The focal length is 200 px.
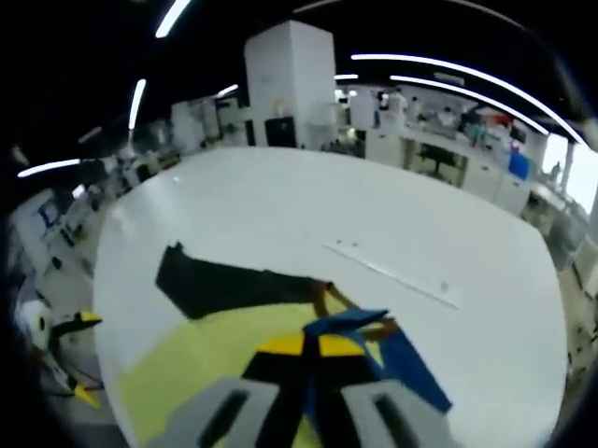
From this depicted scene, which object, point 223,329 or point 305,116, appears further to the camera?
point 305,116

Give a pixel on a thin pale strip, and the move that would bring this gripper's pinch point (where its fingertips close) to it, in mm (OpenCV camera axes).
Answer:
[388,273], offset (138, 1, 207)

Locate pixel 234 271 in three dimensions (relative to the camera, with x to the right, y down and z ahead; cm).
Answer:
(-13.8, 5.6, 36.1)

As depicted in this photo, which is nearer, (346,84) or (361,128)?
(361,128)

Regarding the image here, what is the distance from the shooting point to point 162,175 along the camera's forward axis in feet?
3.655

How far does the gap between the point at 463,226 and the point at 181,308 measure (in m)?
0.710

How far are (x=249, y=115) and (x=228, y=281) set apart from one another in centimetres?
312.2

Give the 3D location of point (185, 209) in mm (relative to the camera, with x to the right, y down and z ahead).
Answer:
(-430, -117, 598)

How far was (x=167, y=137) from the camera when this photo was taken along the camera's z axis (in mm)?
3734

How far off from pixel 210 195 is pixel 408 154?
7.981 ft

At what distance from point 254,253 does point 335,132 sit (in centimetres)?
275.8

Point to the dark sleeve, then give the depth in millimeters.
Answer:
[220, 280], 343 millimeters

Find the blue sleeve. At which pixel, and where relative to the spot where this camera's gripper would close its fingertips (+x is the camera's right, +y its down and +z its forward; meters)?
[407,367], offset (0.124, 0.111, 0.069)

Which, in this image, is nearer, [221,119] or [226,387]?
[226,387]

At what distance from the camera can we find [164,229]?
513mm

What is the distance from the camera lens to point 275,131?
227.8cm

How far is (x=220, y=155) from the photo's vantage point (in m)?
1.261

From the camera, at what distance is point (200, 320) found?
0.907 feet

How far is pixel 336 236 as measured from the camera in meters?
0.426

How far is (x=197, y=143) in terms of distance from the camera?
442.4cm
